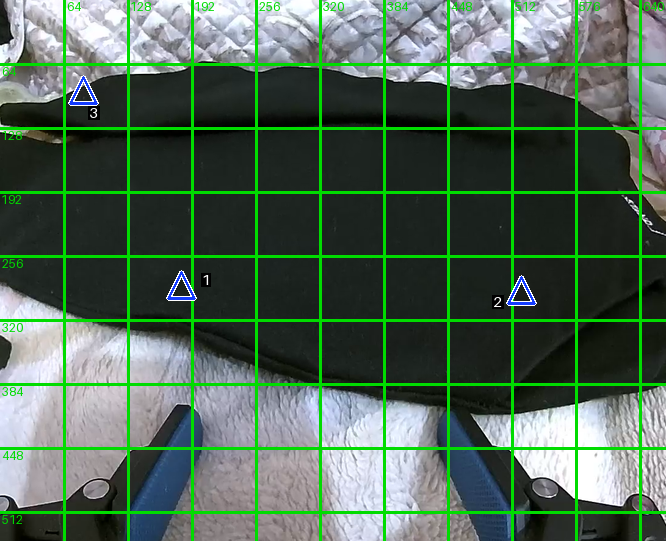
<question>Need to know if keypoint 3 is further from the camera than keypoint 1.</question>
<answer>yes</answer>
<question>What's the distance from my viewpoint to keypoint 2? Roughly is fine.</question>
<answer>0.13 meters</answer>
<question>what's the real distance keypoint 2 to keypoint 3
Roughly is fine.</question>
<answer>0.44 meters</answer>
